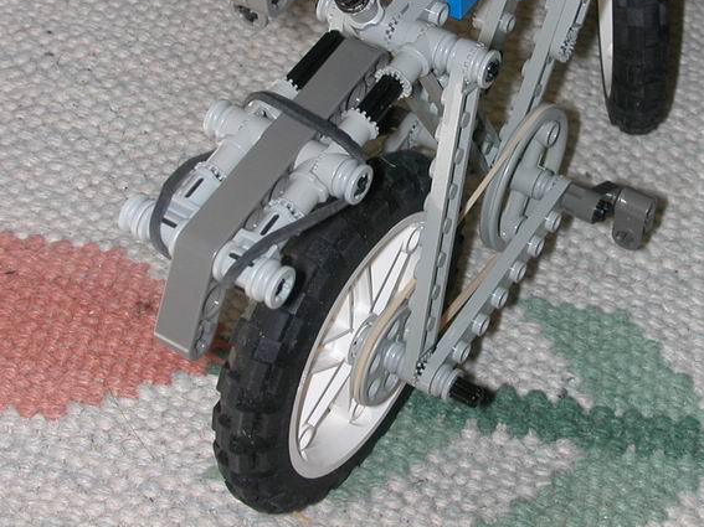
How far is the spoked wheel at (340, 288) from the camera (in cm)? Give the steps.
Opposite edges: (428, 159), (224, 485)
Actual span ≈ 8.2 cm
Span in the image = √((428 − 224)² + (485 − 159)²) = 385 px
Focal length ≈ 1400 px
Distance from the camera = focal length × actual span ÷ span in the image = 1400 × 8.2 ÷ 385 = 29.8 cm
